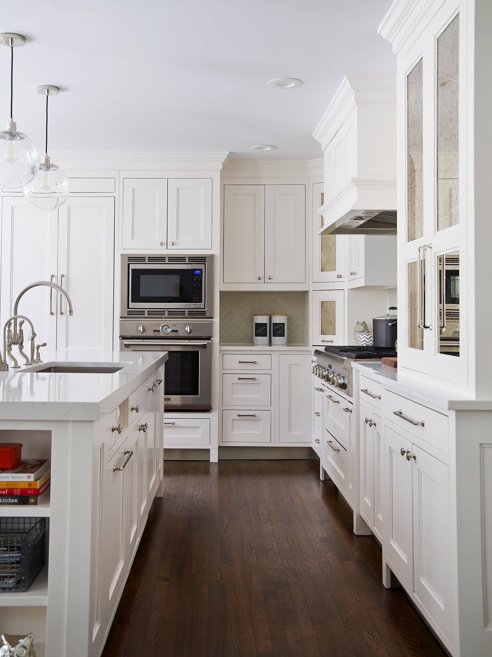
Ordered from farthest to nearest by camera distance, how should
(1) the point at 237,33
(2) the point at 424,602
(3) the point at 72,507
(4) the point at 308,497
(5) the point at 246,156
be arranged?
1. (5) the point at 246,156
2. (4) the point at 308,497
3. (1) the point at 237,33
4. (2) the point at 424,602
5. (3) the point at 72,507

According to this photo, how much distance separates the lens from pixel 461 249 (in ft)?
5.35

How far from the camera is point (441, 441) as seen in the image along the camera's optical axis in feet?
5.10

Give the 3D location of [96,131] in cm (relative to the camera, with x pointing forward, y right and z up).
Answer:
(374, -110, 144)

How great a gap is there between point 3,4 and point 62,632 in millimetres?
2436

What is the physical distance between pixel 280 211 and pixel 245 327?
3.71 feet

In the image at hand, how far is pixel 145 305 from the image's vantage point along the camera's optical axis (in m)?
4.18

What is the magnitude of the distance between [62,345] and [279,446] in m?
1.97

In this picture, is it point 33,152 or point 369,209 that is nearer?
point 33,152

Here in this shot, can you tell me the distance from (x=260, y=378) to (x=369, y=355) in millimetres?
1487

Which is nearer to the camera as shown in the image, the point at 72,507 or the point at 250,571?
the point at 72,507

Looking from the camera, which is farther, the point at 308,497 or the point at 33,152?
the point at 308,497

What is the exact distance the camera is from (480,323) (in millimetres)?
1547

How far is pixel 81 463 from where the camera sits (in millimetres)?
1332

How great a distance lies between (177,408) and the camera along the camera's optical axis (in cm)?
413

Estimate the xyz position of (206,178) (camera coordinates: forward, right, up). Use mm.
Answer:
(4215, -324, 1233)

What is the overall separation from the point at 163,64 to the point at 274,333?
2511 millimetres

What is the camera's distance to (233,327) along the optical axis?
4836mm

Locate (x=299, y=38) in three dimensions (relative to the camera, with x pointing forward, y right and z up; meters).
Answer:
(2.48, 0.26, 1.41)

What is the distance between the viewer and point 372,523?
7.79ft

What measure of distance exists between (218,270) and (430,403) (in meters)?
2.80

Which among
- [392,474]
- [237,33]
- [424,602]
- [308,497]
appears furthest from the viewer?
[308,497]

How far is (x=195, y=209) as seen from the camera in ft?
13.8
